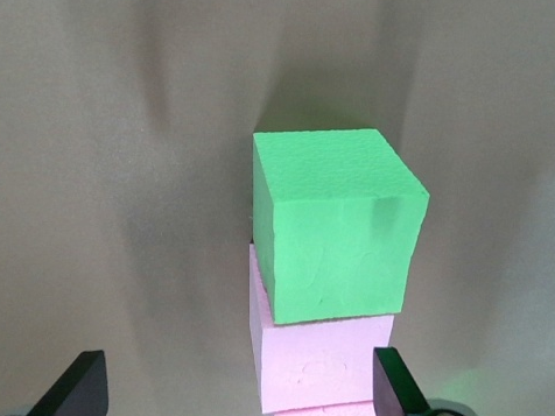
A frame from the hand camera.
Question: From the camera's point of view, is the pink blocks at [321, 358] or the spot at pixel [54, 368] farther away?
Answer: the spot at pixel [54, 368]

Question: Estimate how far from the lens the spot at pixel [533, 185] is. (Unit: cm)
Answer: 24.7 centimetres

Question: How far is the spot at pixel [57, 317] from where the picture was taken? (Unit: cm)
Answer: 24.9 centimetres

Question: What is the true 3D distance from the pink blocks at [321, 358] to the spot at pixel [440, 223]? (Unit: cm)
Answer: 10.5 centimetres

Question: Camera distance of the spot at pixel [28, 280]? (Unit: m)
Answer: 0.232 metres

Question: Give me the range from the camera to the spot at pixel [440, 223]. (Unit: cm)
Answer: 25.2 centimetres

